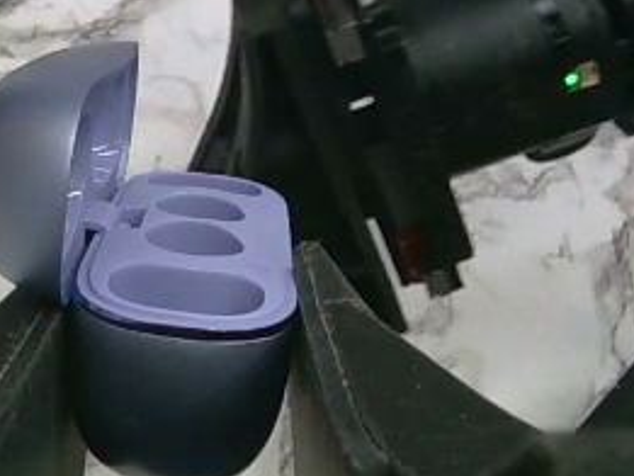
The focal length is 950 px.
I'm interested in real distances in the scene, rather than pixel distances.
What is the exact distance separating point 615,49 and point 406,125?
5.5cm

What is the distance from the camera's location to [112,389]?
10.7 cm

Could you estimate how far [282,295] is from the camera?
4.63 inches

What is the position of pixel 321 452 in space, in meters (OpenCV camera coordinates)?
(0.000, 0.016, 0.073)

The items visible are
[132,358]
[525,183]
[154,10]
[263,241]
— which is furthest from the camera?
[525,183]

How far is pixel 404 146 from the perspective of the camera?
0.230 meters

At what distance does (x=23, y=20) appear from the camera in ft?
1.351

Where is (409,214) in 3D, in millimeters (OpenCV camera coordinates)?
(23, -6, 243)

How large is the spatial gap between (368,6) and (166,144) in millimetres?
214

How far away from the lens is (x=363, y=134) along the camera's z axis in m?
0.231

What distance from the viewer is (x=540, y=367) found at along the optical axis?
1.468ft

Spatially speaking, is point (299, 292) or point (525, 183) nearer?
point (299, 292)

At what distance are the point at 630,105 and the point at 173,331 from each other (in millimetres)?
177

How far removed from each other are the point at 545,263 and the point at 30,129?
1.357ft

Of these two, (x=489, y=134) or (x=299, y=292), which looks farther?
(x=489, y=134)

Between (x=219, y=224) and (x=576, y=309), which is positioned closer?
(x=219, y=224)

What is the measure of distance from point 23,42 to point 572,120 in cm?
25.8

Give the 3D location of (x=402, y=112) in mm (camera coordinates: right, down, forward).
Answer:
(20, -29, 224)

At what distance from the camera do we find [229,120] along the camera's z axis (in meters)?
0.277

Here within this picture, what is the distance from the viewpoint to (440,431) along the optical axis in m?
0.080

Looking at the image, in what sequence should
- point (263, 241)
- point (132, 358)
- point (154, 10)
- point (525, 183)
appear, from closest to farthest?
point (132, 358) < point (263, 241) < point (154, 10) < point (525, 183)

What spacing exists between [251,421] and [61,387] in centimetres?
2.5

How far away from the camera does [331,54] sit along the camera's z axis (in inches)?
8.51
